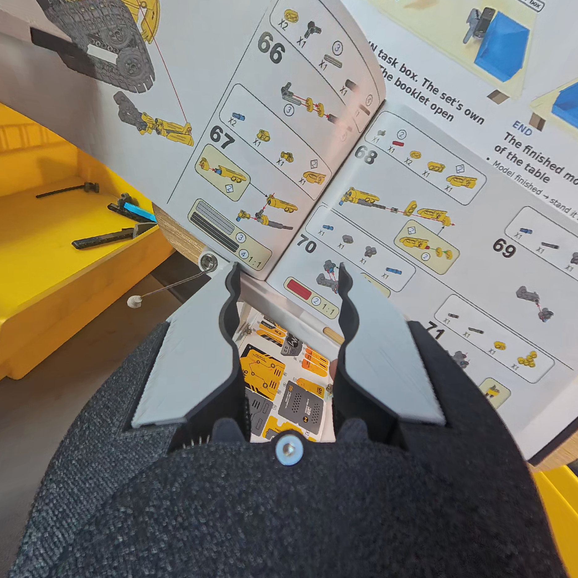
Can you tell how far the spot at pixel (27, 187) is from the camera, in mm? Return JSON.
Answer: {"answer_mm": 326}
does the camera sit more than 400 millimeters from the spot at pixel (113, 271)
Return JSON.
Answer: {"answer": false}
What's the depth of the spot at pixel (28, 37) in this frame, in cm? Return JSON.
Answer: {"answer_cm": 10.6}
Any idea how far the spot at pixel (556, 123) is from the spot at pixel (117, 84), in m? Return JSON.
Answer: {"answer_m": 0.230}
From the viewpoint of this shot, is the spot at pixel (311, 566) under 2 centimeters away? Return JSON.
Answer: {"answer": false}
